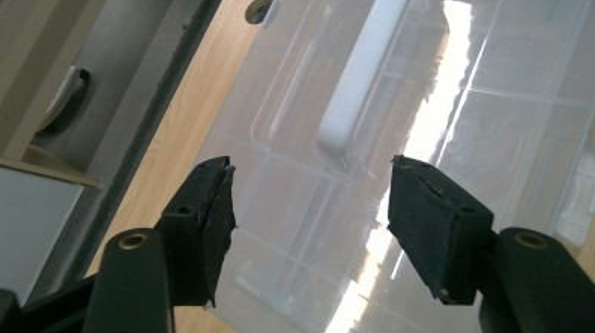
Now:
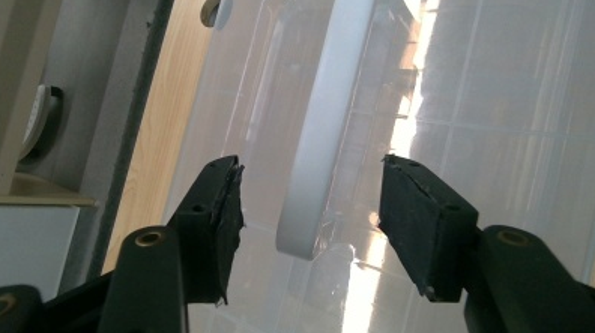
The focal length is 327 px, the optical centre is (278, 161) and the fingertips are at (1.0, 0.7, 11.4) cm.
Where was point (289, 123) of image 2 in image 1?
[312, 118]
